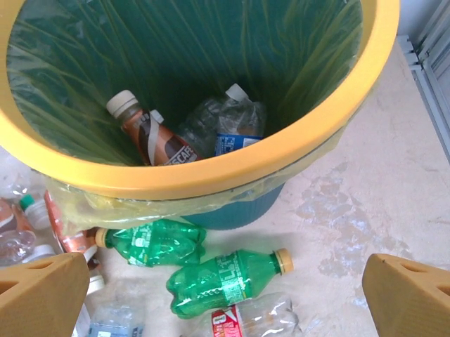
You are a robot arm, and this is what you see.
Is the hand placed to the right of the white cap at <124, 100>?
Yes.

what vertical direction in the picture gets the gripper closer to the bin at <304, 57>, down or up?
Up.

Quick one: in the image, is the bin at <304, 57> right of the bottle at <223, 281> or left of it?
Right.

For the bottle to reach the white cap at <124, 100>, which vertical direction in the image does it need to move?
Up.

